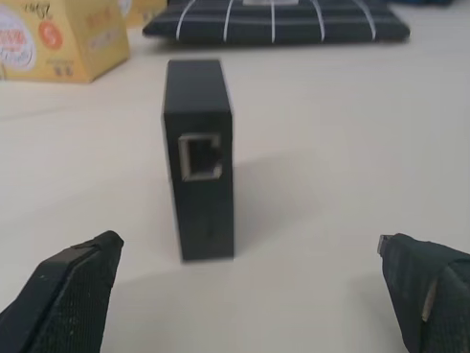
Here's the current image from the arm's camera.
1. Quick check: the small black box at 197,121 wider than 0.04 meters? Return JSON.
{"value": false}
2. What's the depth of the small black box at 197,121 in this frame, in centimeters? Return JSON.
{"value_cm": 10.5}
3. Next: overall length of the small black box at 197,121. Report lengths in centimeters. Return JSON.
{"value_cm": 7.0}
